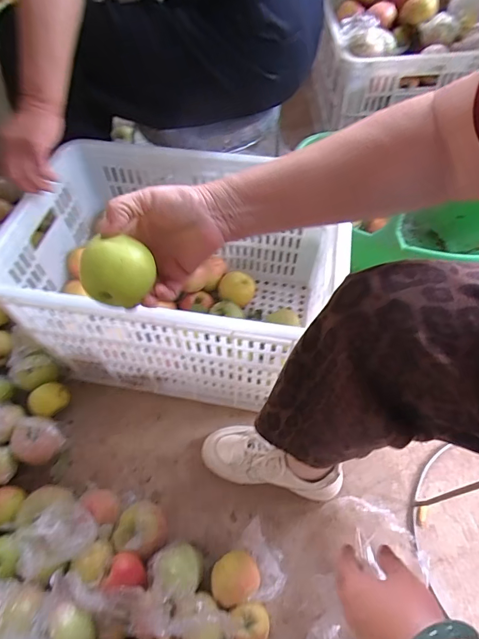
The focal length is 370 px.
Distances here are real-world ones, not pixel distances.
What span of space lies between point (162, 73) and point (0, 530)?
764 millimetres

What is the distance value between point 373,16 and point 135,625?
1202mm

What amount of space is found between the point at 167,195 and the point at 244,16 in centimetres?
40.2

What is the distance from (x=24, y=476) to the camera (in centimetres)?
62.0

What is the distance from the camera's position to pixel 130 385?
0.722m

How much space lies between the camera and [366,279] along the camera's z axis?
32.2 centimetres

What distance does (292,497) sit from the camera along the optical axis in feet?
2.066

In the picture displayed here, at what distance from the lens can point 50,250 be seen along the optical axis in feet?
2.136

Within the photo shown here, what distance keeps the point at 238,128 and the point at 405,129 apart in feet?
1.461

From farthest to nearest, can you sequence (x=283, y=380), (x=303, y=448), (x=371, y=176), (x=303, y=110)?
(x=303, y=110)
(x=303, y=448)
(x=283, y=380)
(x=371, y=176)

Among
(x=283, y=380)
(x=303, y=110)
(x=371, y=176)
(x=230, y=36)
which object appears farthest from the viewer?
(x=303, y=110)

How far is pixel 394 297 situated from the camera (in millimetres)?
304

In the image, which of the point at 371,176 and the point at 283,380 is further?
the point at 283,380

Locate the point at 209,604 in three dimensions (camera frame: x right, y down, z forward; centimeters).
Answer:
(-4.3, 40.8, 50.9)

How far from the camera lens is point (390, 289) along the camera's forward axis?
307 mm

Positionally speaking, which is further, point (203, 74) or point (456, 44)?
point (456, 44)

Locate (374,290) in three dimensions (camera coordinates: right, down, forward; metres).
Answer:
(0.113, -0.024, 0.313)

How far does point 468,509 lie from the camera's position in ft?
1.999

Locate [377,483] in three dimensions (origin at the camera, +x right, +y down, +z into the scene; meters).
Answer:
(0.239, 0.286, 0.635)

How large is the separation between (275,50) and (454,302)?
0.491m

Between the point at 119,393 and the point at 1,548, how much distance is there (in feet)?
0.980

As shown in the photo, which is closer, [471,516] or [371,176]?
[371,176]

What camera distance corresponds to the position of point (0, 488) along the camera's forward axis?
593mm
